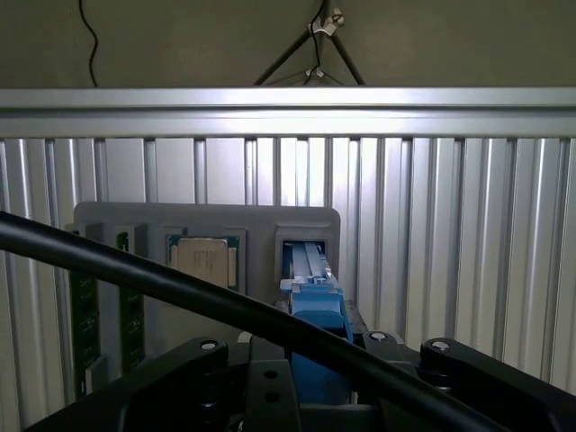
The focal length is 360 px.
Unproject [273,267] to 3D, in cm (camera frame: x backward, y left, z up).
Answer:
(-27.1, 1.1, -3.7)

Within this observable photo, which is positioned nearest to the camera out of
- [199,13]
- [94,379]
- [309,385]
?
[309,385]

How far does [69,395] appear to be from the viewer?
0.296m

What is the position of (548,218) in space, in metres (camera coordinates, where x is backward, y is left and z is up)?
(-0.276, -0.205, 0.001)

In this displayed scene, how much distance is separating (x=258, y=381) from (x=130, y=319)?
0.712 ft

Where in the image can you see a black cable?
(179,293)

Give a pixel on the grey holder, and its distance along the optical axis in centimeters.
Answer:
[206, 221], 26.9 centimeters

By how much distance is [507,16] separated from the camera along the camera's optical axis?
109.8 cm

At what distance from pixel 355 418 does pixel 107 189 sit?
262mm

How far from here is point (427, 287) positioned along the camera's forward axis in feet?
0.922

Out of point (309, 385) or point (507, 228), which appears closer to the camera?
point (309, 385)

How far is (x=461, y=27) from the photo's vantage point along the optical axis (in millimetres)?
1100

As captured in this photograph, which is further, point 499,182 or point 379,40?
point 379,40

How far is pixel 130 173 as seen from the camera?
275 millimetres

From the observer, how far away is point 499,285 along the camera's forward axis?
0.281 meters

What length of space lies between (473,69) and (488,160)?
103.1 centimetres

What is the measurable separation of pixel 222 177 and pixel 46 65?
1174 millimetres

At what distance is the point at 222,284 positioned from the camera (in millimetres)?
261

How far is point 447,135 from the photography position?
271mm
